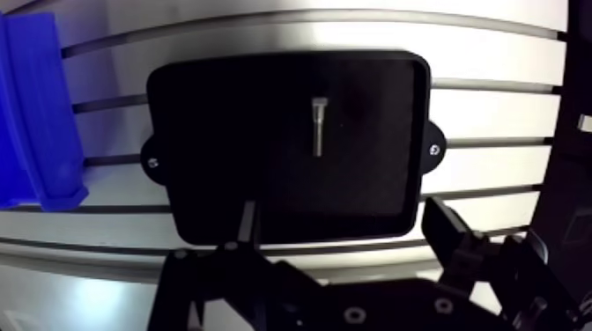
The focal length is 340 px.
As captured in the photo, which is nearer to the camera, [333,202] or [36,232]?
[333,202]

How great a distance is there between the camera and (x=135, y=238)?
30.3cm

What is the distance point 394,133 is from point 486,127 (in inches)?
3.43

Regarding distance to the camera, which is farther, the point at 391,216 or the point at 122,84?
the point at 391,216

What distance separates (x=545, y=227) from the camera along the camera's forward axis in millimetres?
1436

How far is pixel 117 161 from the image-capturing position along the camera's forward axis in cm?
27.2

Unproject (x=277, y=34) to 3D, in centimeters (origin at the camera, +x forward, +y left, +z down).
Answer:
(22.3, 0.4, -9.3)

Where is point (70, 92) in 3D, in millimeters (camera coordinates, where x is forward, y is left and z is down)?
(241, 180, -65)

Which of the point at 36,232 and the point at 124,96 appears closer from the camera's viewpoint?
the point at 124,96

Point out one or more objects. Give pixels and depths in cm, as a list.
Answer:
- black tray (203, 106): 23.9 cm

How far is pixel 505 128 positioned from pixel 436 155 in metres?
0.075

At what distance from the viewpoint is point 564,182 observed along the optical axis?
1312 millimetres

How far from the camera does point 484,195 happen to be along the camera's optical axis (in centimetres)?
27.7

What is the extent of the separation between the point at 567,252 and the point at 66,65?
2.420 metres

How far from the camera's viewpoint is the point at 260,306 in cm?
10.5

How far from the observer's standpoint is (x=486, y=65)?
22.3 cm

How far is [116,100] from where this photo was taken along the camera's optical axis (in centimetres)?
24.9

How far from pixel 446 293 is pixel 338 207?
19.0cm
